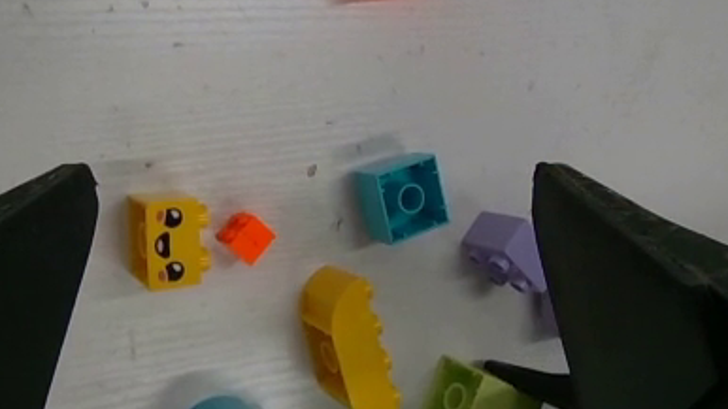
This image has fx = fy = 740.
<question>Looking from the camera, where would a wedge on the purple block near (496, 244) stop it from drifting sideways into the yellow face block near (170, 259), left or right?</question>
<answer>Left.</answer>
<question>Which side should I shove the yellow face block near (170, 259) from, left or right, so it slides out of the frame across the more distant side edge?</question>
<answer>Left.</answer>
